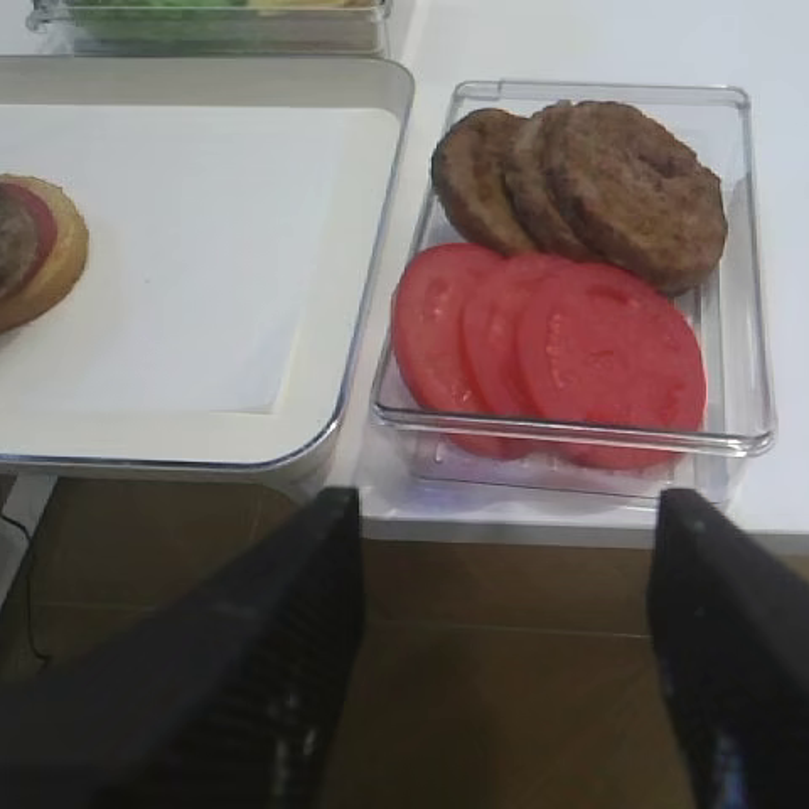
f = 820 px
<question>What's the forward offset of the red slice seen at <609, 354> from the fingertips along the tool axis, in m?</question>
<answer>Something like 0.186 meters.</answer>
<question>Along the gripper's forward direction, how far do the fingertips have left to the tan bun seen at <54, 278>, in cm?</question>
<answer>That'd be 25.0 centimeters.</answer>
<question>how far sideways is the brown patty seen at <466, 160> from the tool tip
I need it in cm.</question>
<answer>Probably 1.6 centimeters to the left.</answer>
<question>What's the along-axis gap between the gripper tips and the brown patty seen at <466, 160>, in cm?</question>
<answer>Still 24.1 centimeters.</answer>
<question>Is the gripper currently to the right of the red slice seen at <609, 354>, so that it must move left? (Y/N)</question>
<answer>N.</answer>
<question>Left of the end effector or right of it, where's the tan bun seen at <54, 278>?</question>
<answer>Hmm, left.</answer>
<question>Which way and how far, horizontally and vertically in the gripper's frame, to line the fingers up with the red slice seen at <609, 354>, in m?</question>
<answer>Move 0.039 meters to the right and 0.037 meters down.</answer>
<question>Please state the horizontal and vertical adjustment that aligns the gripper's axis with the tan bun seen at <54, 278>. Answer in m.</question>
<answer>In the gripper's own frame, pointing the fingers straight at the tan bun seen at <54, 278> calls for a shift of 0.197 meters to the left and 0.025 meters down.</answer>
